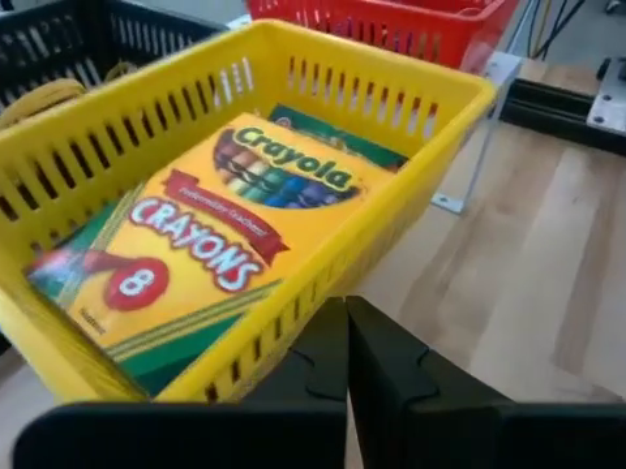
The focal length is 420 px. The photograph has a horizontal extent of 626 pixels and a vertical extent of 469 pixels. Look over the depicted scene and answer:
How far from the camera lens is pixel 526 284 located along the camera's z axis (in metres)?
0.33

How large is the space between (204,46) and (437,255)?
24.7 cm

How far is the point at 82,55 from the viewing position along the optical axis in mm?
233

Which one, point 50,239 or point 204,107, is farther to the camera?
point 204,107

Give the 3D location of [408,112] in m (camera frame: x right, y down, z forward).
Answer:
(0.038, -0.048, 0.168)

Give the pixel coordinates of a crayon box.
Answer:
(200,235)

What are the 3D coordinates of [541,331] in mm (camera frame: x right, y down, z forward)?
(161, 68, 296)

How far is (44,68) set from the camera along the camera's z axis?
0.22 meters

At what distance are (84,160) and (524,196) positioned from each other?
0.37 m

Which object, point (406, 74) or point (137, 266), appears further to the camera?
point (406, 74)

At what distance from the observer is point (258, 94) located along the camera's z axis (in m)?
0.20

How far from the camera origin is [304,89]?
19.3 cm

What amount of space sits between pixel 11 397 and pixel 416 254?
0.30 m

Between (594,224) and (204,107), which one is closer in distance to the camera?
(204,107)

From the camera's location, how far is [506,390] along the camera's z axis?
0.877 feet

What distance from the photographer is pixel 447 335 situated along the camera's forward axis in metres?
0.30

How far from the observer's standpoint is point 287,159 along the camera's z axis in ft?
0.52

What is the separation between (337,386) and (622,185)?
45.6 centimetres
